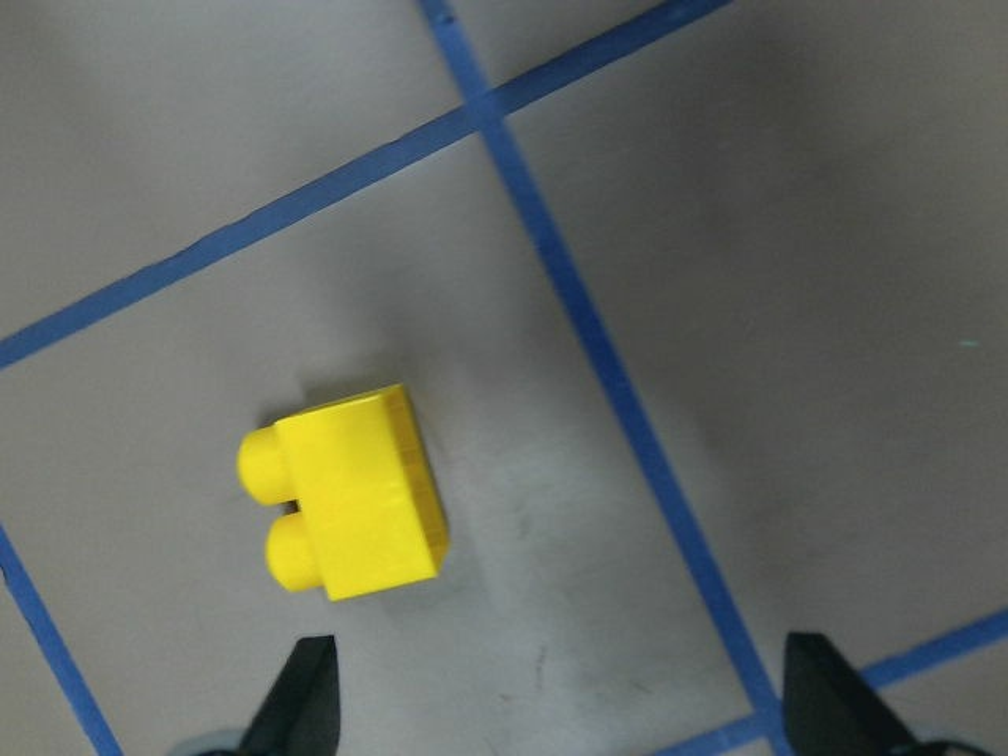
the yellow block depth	23.7 centimeters
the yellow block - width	5.4 centimeters
